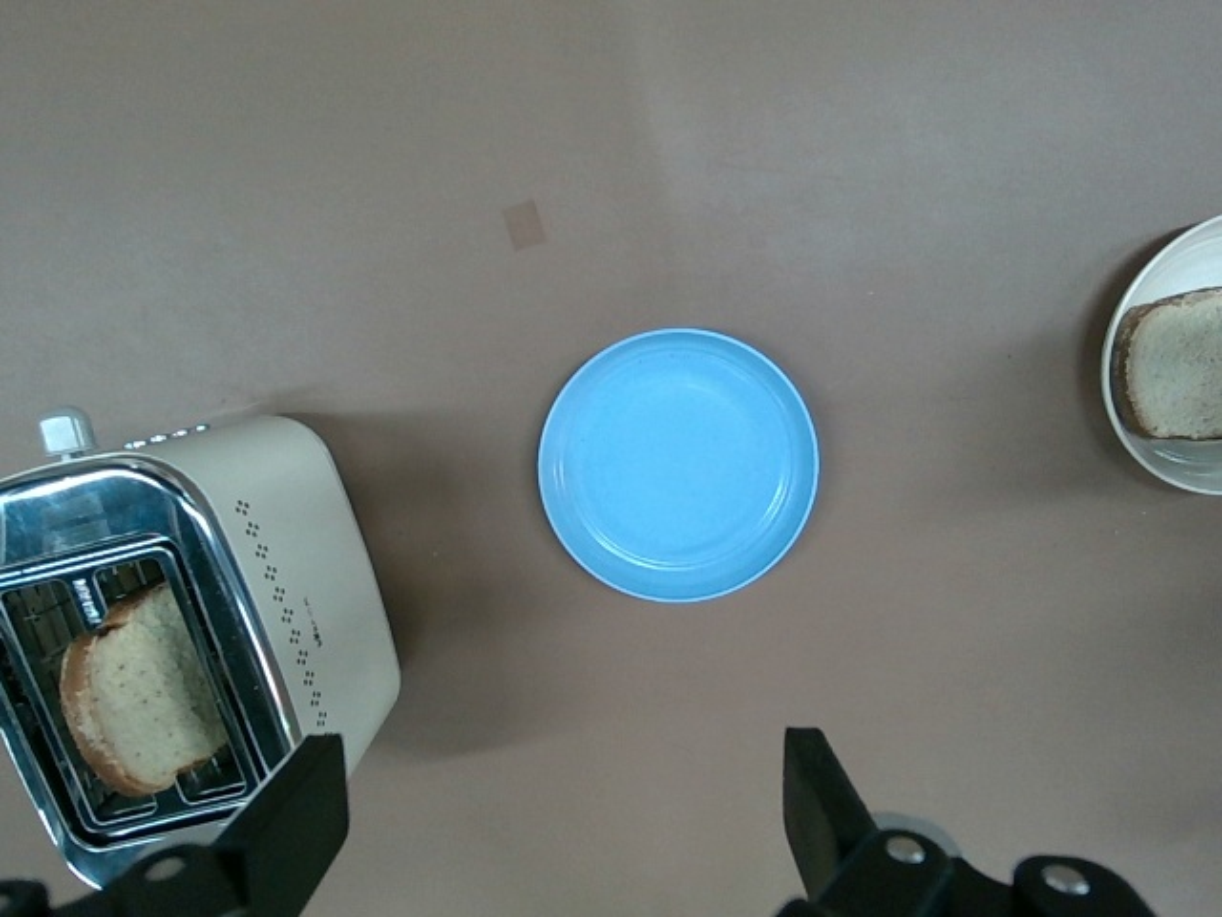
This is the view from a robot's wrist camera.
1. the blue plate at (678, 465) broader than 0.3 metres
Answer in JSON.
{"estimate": false}
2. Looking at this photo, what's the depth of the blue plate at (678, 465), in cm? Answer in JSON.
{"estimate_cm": 54.3}
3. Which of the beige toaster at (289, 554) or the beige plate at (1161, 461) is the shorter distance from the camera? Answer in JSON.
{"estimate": "beige toaster"}
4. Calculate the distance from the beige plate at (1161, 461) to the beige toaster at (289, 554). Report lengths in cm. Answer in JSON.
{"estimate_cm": 59.9}
